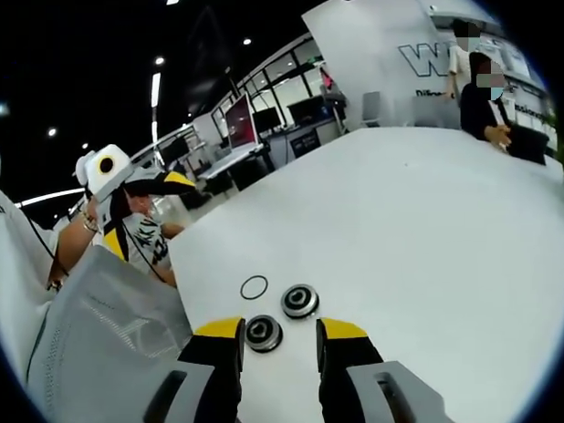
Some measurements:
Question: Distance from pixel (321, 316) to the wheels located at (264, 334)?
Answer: 6.3 cm.

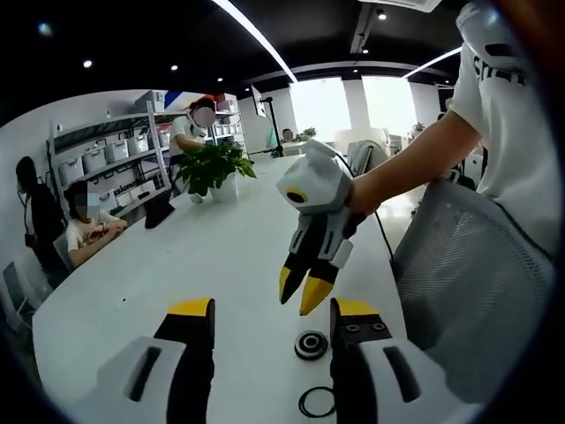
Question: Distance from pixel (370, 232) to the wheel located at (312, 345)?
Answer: 32.3 cm.

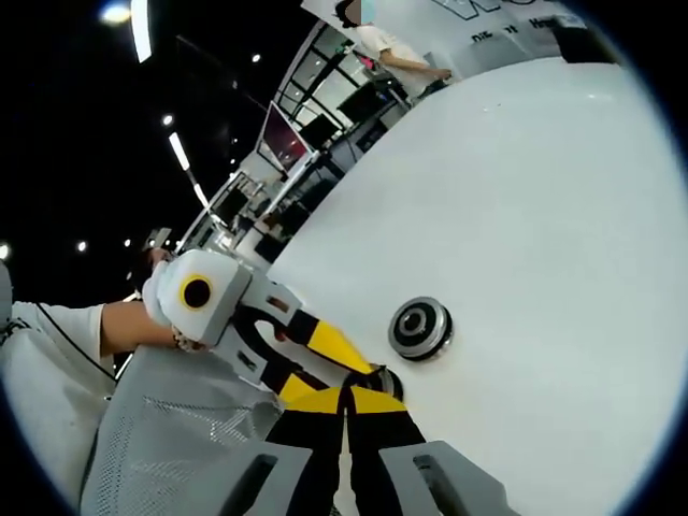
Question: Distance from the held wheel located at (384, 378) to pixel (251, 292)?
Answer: 11.9 cm.

